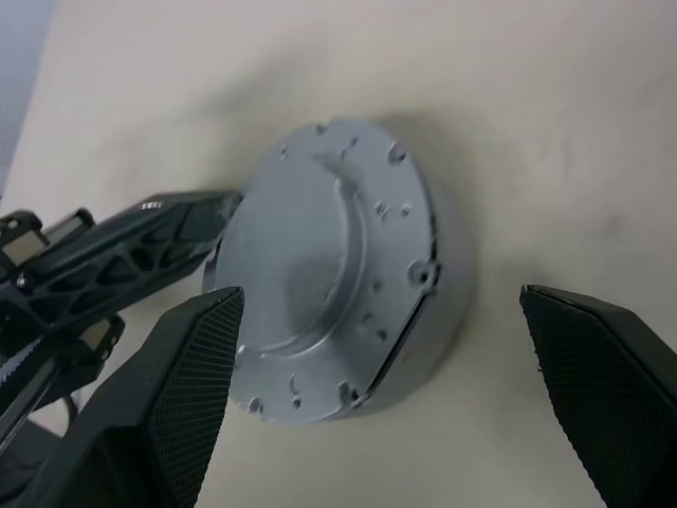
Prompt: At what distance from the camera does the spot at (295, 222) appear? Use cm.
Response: It's 12.7 centimetres away.

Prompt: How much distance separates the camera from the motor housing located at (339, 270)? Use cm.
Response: Its depth is about 11.1 centimetres.

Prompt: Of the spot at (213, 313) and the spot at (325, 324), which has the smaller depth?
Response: I'd say the spot at (213, 313).

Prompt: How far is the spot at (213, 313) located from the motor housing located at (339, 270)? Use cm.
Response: 4.0 centimetres or so.

